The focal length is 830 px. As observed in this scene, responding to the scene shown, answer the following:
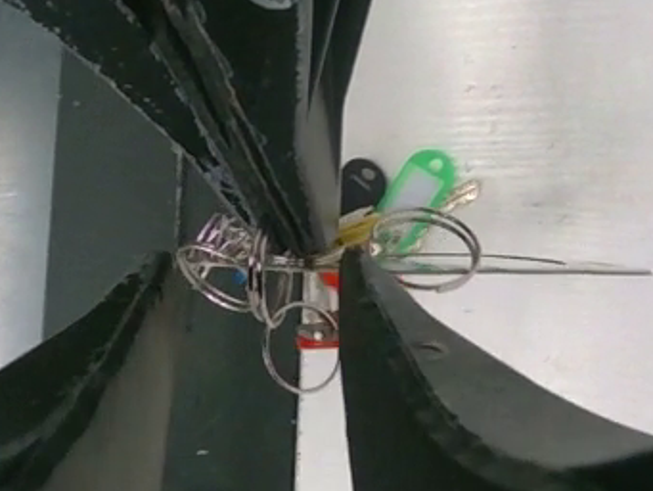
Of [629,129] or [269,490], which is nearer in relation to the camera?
[629,129]

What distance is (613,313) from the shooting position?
1.175 feet

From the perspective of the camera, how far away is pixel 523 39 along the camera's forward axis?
14.24 inches

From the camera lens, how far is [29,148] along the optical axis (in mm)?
405

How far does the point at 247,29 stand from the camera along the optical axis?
11.6 centimetres

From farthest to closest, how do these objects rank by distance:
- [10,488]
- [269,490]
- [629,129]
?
[269,490] → [629,129] → [10,488]

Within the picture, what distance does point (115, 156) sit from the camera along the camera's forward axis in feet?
1.300

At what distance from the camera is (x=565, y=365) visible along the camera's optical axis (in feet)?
1.187

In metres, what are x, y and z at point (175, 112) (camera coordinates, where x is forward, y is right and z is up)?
(0.146, -0.027, 0.024)

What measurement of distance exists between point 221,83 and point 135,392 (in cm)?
6.4

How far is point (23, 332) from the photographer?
41.2cm

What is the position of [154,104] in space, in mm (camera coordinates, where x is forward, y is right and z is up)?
(145, -31, 25)

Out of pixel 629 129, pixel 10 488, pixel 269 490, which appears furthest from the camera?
pixel 269 490

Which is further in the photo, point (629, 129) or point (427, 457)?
point (629, 129)

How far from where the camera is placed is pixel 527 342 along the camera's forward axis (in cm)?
36.4

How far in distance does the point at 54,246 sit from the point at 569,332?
24.4 cm

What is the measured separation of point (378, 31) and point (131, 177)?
0.449 ft

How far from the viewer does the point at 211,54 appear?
127mm

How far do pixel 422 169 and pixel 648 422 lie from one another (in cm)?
13.9

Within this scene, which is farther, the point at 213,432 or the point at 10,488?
the point at 213,432

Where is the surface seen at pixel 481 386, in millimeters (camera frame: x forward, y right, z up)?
(90, 16, -14)

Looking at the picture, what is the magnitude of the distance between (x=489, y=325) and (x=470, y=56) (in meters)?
0.117
